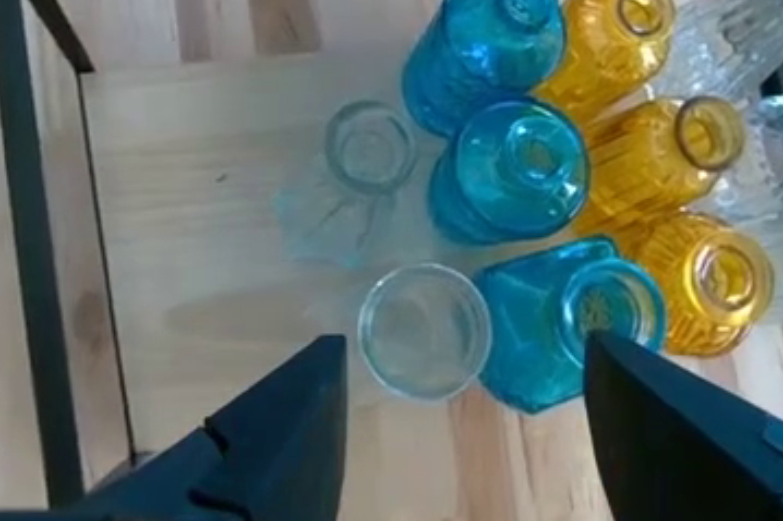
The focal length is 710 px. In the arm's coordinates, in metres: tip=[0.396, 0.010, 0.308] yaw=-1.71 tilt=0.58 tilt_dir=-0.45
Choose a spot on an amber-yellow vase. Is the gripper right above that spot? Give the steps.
Amber-yellow vase: pixel (705, 262)
Spot straight below the gripper: (311, 376)
Error right in the image ≈ 0.167 m
Error up in the image ≈ 0.051 m
Image right, in the arm's axes = (cos(yaw), sin(yaw)) = (cos(-1.71), sin(-1.71)) = (-0.139, -0.990)
Image up, in the arm's axes = (-sin(yaw), cos(yaw)) = (0.990, -0.139)
Move = error right × image right + error up × image up = 0.167 × (-0.139, -0.990) + 0.051 × (0.990, -0.139) = (0.027, -0.172) m
Goal = tip + move = (0.396, 0.010) + (0.027, -0.172) = (0.423, -0.162) m
Distance to move = √(0.027² + (-0.172)²) = 0.174 m
Lined up (within 0.02 m)? 0.174 ≥ 0.02, so no
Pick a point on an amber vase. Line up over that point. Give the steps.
Amber vase: pixel (661, 147)
Spot straight below the gripper: (311, 376)
Error right in the image ≈ 0.147 m
Error up in the image ≈ 0.103 m
Image right, in the arm's axes = (cos(yaw), sin(yaw)) = (cos(-1.71), sin(-1.71)) = (-0.139, -0.990)
Image up, in the arm's axes = (-sin(yaw), cos(yaw)) = (0.990, -0.139)
Move = error right × image right + error up × image up = 0.147 × (-0.139, -0.990) + 0.103 × (0.990, -0.139) = (0.082, -0.160) m
Goal = tip + move = (0.396, 0.010) + (0.082, -0.160) = (0.478, -0.150) m
Distance to move = √(0.082² + (-0.160)²) = 0.180 m
Already lined up (within 0.02 m)? 0.180 ≥ 0.02, so no
